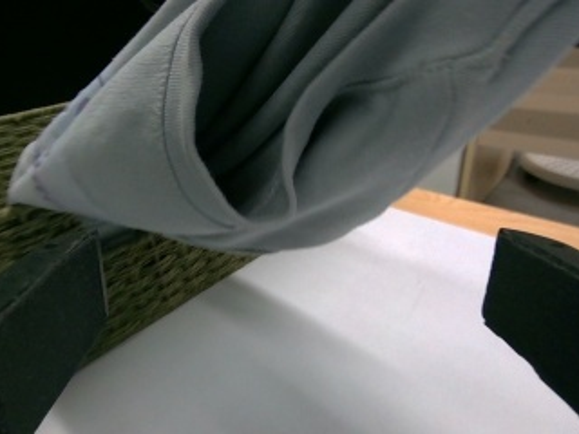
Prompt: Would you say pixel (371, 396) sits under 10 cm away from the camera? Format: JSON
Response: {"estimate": false}

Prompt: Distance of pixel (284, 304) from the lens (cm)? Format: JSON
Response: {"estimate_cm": 29.4}

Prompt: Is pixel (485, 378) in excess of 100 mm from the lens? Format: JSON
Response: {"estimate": true}

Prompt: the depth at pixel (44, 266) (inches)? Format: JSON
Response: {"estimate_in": 2.8}

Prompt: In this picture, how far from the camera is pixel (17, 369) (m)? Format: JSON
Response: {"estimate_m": 0.059}

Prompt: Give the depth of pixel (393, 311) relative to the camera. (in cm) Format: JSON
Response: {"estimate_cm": 28.4}

